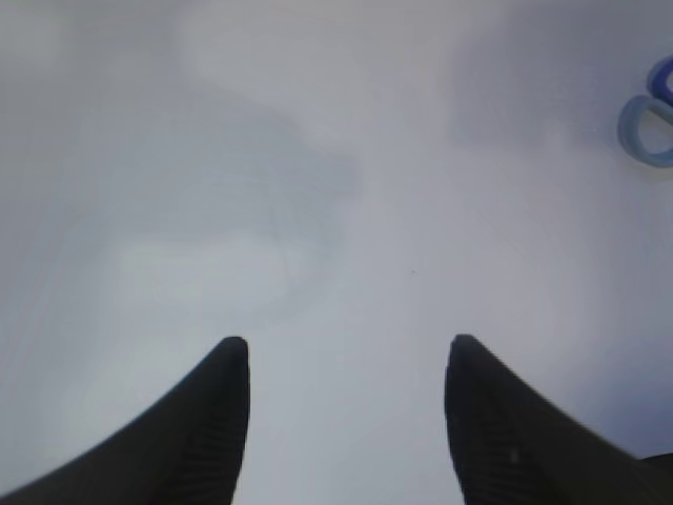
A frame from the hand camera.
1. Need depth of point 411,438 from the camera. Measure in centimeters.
Looks like 26.7 cm.
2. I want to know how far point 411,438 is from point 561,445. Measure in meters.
That's roughly 0.205 m.
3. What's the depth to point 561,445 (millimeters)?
Around 75 mm.
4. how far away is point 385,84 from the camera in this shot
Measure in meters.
Estimated at 0.245 m.
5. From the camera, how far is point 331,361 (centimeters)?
Approximately 26.4 cm.
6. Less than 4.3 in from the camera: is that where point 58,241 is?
No.
